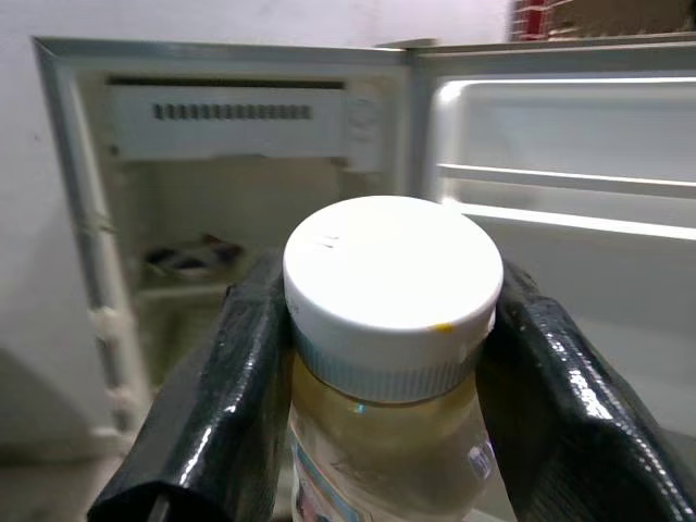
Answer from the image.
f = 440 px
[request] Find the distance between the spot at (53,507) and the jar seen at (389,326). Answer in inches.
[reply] Roughly 49.9 inches.
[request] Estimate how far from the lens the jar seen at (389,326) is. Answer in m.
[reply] Its depth is about 0.061 meters.
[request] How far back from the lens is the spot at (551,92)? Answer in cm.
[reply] I'd estimate 44.2 centimeters.
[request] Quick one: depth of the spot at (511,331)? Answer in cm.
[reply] Roughly 7.0 centimeters from the viewpoint.
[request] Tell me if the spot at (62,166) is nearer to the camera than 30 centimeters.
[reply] No
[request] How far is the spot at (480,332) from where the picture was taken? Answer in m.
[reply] Somewhere near 0.068 meters.
